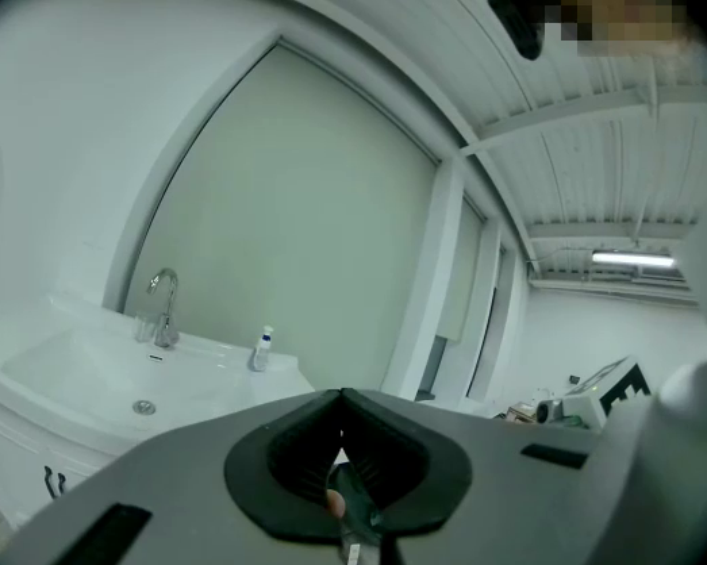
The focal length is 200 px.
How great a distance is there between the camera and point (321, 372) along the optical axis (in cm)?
104.0

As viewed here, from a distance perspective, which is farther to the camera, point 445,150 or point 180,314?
point 445,150

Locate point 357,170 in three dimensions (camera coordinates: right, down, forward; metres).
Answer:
(0.030, -0.662, 1.132)

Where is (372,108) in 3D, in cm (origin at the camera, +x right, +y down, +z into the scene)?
(15.0, -121.6, 119.3)

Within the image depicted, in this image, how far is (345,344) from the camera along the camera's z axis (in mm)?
1122

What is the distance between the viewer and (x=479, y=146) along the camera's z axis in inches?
54.62

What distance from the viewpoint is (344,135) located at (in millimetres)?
1075

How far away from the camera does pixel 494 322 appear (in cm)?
234.9

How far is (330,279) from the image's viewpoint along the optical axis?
1.057 metres

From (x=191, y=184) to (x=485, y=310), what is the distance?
2.389m

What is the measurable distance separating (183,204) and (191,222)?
8.6 cm

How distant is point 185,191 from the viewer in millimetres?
658

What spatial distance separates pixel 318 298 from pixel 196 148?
0.920m

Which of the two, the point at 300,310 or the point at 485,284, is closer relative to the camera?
the point at 300,310

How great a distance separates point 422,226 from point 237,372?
1454mm

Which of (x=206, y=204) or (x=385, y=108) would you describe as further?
(x=385, y=108)

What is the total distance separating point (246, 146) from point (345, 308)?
964mm

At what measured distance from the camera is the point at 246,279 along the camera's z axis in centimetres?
82.2

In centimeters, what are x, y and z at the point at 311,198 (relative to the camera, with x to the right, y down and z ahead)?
(-20.7, -43.1, 98.1)

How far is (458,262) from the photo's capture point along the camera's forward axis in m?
1.802

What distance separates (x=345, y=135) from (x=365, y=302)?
1.005 meters

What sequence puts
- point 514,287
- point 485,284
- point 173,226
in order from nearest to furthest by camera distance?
point 173,226 < point 485,284 < point 514,287

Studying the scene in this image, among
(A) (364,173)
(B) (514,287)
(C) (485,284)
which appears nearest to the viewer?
(A) (364,173)
